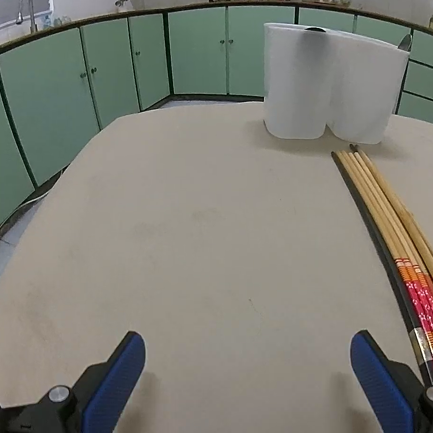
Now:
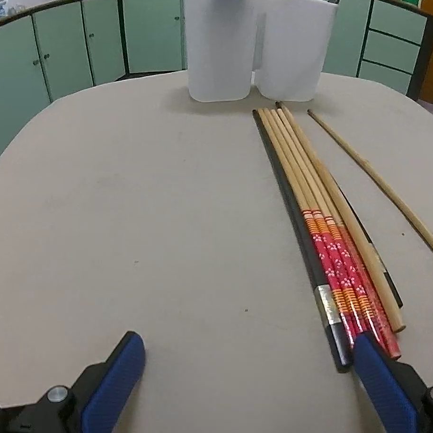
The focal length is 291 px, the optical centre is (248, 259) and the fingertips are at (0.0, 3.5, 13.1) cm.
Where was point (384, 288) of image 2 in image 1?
out of view
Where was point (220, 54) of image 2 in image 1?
[304, 94]
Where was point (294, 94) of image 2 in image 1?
[365, 137]
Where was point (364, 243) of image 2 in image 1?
out of view
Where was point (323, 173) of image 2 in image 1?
[408, 223]
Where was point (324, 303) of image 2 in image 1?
[419, 343]
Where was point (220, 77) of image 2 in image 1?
[301, 116]
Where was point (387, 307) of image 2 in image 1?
out of view
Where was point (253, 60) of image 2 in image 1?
[330, 101]
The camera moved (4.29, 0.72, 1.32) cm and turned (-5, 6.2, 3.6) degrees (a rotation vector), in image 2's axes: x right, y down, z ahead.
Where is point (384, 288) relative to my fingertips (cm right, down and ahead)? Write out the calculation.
Same point in image 1: out of view, so can't triangulate
Estimated depth ≈ 13.0 cm
Right of the camera ≈ 6.6 cm
Down from the camera ≈ 1.4 cm
Offset = (right, down, depth) − fingertips = (6.6, 1.4, 13.0) − (0.0, 3.5, 13.1) = (6.6, -2.1, -0.1) cm
Between the fingers? no
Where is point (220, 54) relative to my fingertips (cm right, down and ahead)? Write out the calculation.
Same point in image 1: (304, 94)
Lens distortion: too large to triangulate
Estimated depth ≈ 22.2 cm
Right of the camera ≈ -2.6 cm
Down from the camera ≈ -19.2 cm
Offset = (right, down, depth) − fingertips = (-2.6, -19.2, 22.2) − (0.0, 3.5, 13.1) = (-2.6, -22.7, 9.1) cm
Between the fingers? no
